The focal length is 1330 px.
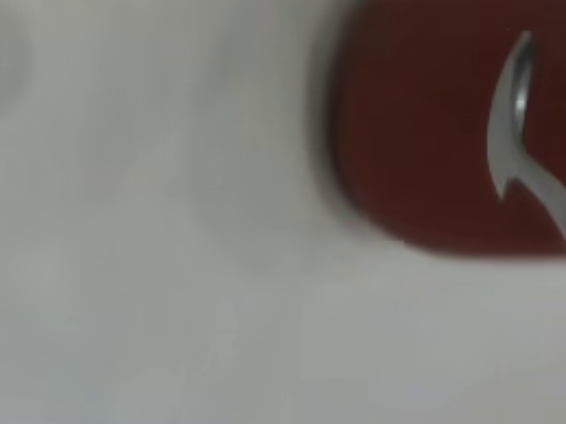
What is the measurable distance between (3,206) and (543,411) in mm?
292

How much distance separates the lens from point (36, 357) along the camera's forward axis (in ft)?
1.04

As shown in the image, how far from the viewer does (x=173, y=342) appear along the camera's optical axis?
1.166ft

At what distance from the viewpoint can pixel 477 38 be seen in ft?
1.19

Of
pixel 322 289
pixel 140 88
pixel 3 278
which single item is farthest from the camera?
pixel 322 289

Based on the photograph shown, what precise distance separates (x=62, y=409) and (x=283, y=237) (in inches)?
3.67

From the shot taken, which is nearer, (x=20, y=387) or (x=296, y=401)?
(x=20, y=387)

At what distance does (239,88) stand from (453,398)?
0.16 m

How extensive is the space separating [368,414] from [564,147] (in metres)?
0.13

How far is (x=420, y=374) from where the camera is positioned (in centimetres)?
45.7

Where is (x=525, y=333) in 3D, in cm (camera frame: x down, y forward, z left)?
(4.7, 51.4, -9.3)

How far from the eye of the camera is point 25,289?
0.31 meters

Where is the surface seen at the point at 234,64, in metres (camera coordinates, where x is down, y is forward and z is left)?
(-0.040, 0.366, 0.013)

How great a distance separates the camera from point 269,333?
388mm

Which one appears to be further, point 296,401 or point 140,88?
point 296,401

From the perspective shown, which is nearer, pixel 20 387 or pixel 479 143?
pixel 20 387

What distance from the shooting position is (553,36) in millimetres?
352

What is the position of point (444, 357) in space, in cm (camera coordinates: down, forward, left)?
(5.1, 46.7, -5.7)

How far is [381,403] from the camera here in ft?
1.44

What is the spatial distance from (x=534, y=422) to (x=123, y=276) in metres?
0.24

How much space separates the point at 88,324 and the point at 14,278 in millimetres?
28

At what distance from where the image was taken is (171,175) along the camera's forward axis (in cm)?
35.0

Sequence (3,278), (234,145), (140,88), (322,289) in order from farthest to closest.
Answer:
(322,289) → (234,145) → (140,88) → (3,278)
